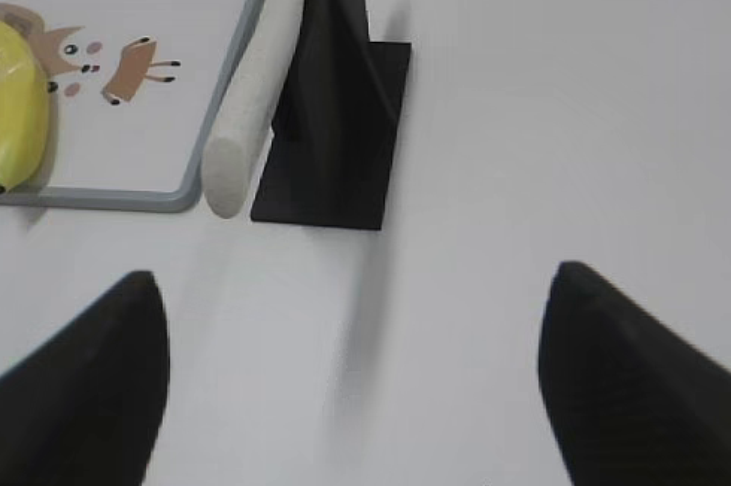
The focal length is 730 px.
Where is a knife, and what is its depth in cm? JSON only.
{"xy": [239, 130], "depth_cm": 27.6}
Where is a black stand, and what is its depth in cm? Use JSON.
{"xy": [325, 178], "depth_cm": 41.2}
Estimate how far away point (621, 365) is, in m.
0.092
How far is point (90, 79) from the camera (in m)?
0.510
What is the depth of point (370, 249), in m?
0.411
